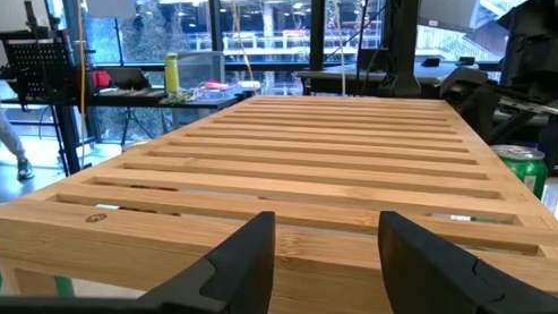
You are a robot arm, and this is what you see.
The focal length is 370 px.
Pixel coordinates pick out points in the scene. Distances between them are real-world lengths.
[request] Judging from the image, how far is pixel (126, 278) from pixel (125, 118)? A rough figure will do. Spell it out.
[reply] three hundred seventy centimetres
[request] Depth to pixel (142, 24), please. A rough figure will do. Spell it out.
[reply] three hundred fifty-two centimetres
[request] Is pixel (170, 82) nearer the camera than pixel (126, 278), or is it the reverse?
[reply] pixel (126, 278)
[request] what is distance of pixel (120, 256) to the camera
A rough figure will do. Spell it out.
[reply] fifteen centimetres
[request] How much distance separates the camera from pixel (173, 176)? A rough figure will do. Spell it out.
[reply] twenty-one centimetres
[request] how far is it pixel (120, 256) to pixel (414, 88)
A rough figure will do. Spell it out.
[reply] sixty-three centimetres
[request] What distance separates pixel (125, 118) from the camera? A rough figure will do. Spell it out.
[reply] three hundred fifty-four centimetres
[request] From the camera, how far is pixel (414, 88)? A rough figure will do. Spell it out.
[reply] sixty-seven centimetres
